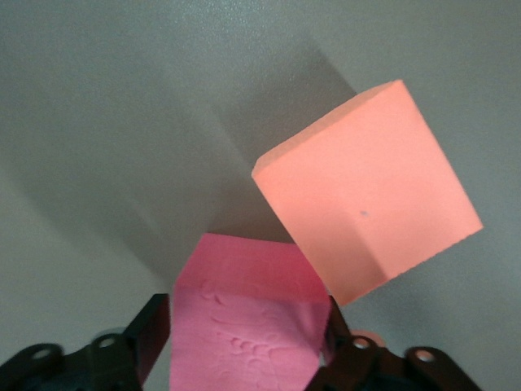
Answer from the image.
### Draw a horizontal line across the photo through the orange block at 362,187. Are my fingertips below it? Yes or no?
Yes.

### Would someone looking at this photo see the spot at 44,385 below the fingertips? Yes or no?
Yes.

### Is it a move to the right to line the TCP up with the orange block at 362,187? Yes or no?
Yes.

